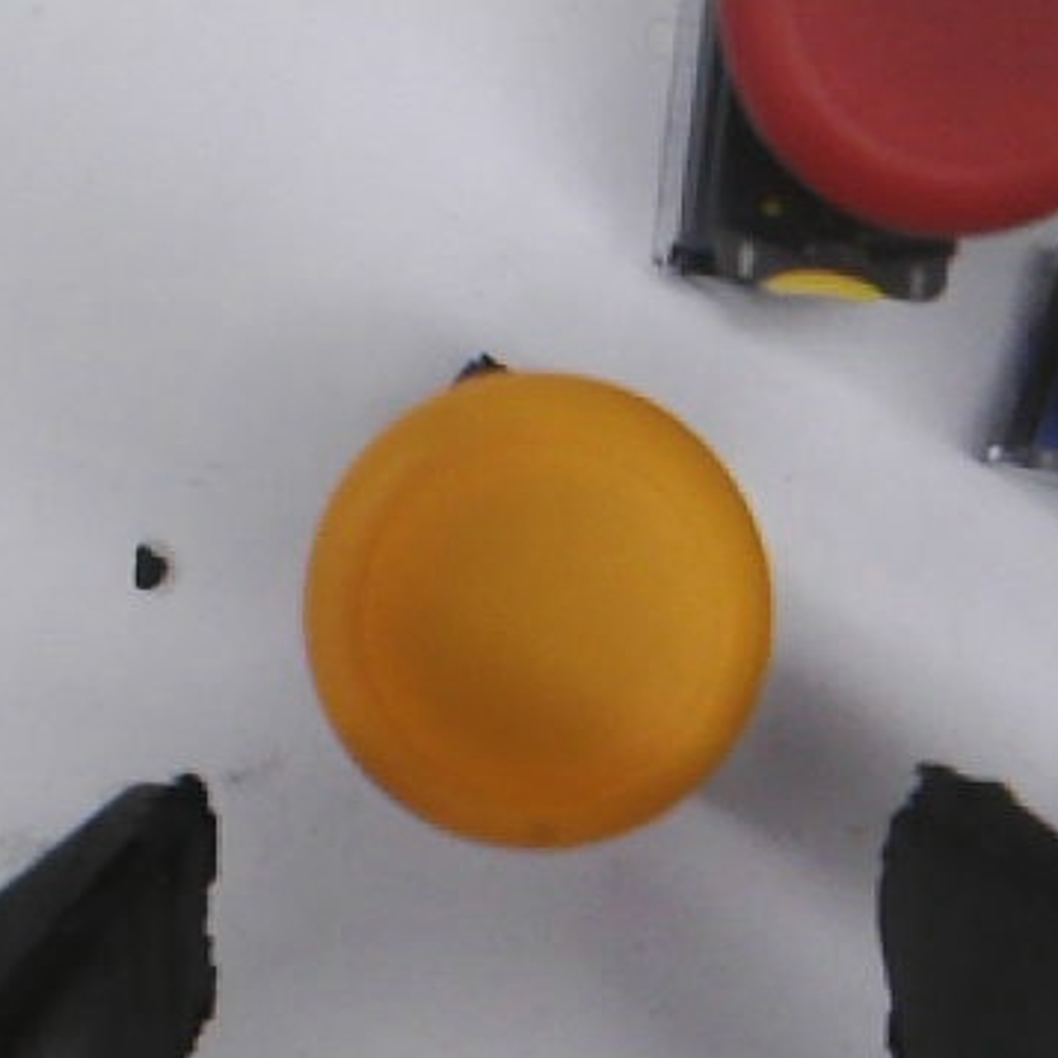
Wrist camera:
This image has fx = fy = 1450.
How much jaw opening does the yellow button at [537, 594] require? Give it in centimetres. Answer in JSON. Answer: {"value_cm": 4}
